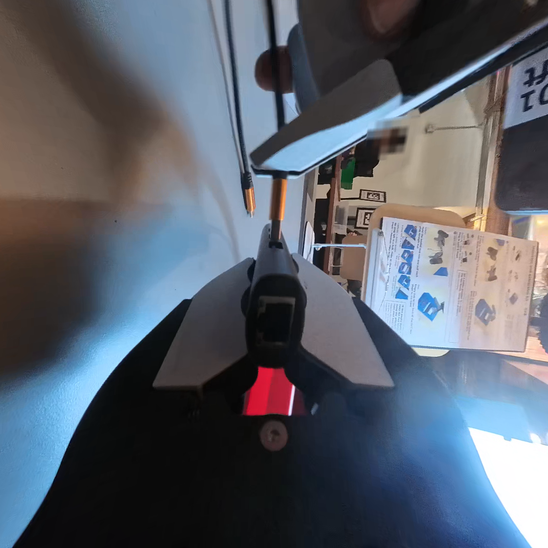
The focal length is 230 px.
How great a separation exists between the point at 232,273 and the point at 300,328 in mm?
56

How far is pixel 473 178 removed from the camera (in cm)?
398.7

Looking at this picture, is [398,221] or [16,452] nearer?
[16,452]

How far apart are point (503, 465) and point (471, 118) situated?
217.73 inches

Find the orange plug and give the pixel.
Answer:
(279, 201)

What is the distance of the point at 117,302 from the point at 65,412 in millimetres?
42

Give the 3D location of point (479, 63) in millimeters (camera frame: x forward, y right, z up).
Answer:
(71, 63, 65)

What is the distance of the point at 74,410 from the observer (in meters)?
0.085

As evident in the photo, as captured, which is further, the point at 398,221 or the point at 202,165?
the point at 398,221

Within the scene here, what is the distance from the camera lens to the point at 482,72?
0.315 ft

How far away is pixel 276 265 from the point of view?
67 mm

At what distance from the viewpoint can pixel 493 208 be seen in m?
3.865

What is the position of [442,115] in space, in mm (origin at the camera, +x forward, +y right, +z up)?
(4084, 2989, 2817)

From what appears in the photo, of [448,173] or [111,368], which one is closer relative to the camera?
[111,368]

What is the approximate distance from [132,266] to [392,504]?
113 millimetres

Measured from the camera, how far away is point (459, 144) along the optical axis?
4.026 m

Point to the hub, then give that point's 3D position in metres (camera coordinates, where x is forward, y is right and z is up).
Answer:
(274, 300), at (0.060, 0.000, -0.007)

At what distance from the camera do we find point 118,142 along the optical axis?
0.091 metres

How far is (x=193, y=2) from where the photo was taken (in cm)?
12.4
